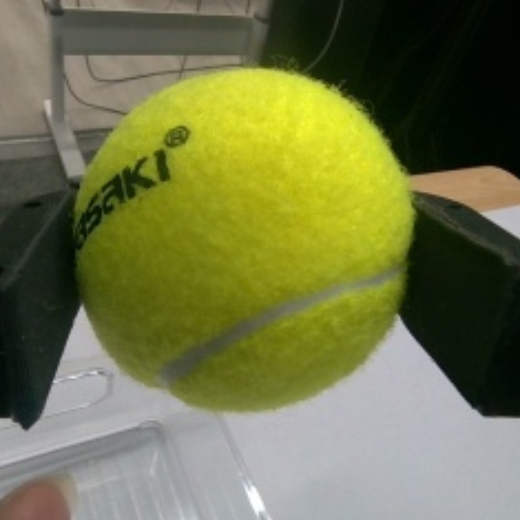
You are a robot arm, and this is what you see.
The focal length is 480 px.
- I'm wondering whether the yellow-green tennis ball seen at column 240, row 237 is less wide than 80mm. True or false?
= True
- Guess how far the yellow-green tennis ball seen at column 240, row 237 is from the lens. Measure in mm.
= 63
